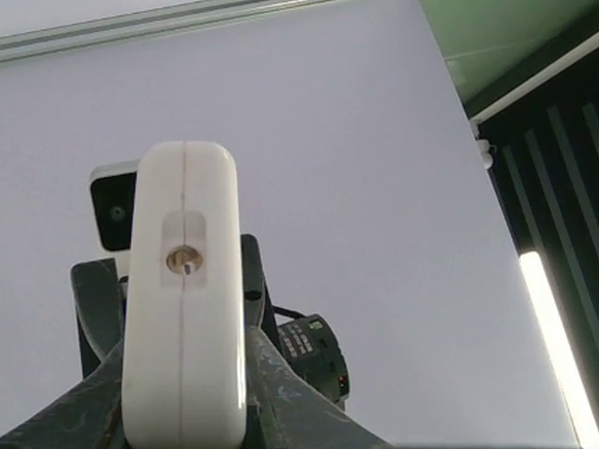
[request] Which would the camera see as farther away: the spot at x=221, y=391 or the spot at x=49, y=36?
[reply] the spot at x=49, y=36
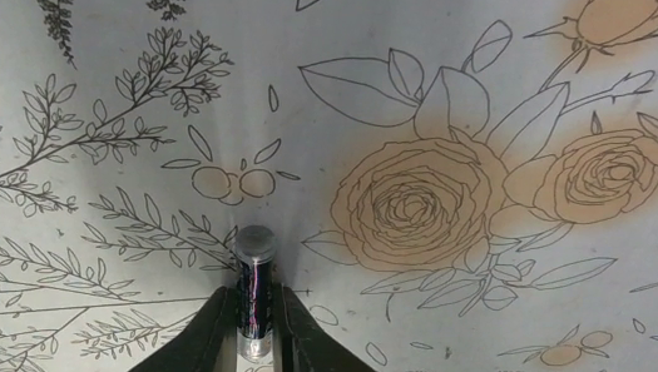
[request] Which would the camera see as farther away: the spot at x=578, y=21 or the spot at x=417, y=357?
[reply] the spot at x=417, y=357
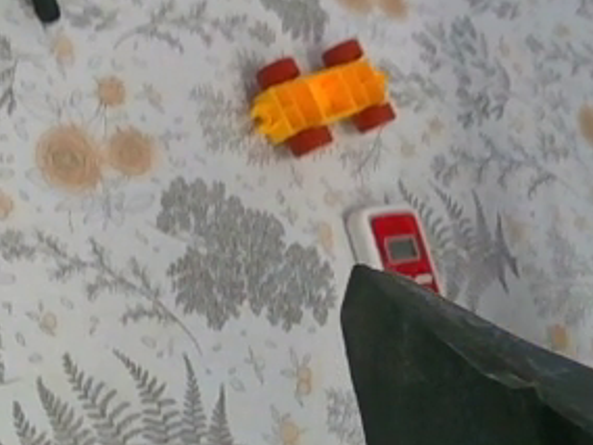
[request] Which would the camera see as farther away: the spot at x=366, y=368 or the spot at x=383, y=237?
[reply] the spot at x=383, y=237
